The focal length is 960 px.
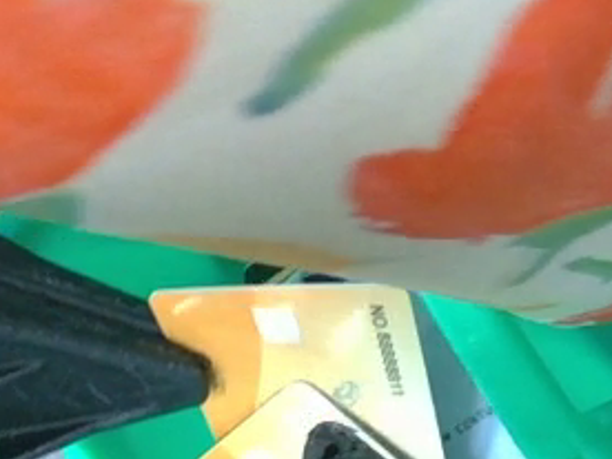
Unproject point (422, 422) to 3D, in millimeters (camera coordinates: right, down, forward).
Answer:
(22, 39, 193)

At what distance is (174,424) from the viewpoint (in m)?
0.246

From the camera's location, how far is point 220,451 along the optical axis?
209 mm

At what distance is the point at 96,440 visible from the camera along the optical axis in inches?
8.99

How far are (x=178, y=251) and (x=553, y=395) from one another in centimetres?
14.3

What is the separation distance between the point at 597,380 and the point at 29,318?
0.367 ft

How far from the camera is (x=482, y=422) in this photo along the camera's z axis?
0.714 feet

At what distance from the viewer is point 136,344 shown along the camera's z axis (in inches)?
7.78

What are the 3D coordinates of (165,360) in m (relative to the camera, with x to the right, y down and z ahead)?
(-0.030, 0.028, 0.199)

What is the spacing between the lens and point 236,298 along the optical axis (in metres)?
0.196

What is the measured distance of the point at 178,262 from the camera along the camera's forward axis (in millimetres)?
274

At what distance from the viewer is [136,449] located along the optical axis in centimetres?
23.4

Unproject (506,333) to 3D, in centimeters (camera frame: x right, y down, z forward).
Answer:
(3.2, 1.7, 16.1)

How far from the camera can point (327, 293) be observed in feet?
0.623
